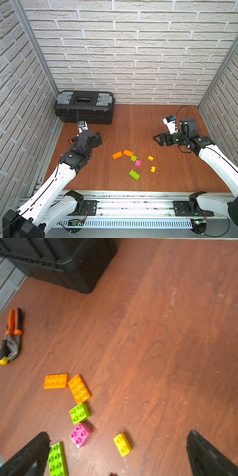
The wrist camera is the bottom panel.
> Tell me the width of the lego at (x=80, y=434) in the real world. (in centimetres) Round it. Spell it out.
four centimetres
